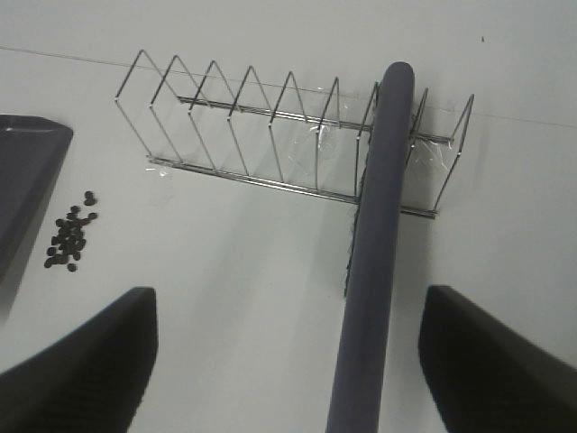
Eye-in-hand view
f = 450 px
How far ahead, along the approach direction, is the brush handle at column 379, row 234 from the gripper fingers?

171 millimeters.

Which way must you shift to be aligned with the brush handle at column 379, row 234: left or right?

Right.

